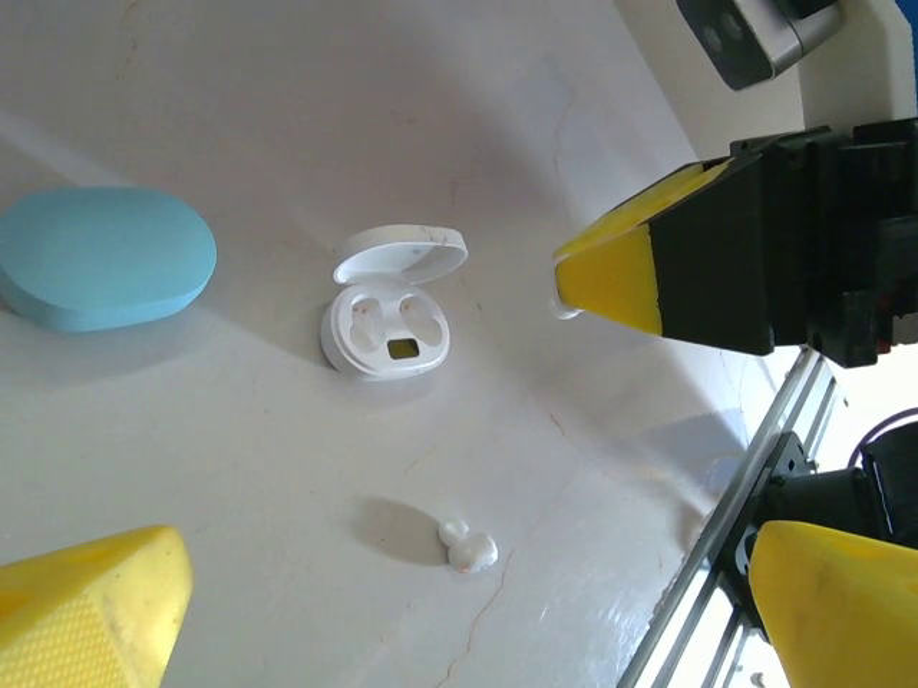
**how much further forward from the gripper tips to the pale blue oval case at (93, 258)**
0.087 m

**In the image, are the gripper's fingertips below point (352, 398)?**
yep

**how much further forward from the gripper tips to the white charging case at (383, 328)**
0.142 m

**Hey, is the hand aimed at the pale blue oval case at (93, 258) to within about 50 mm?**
nope

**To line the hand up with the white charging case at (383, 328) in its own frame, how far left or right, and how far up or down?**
left by 0.034 m, then down by 0.023 m

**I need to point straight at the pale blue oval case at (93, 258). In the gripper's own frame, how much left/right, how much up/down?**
left by 0.108 m, then up by 0.024 m

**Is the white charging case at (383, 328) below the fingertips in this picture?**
nope

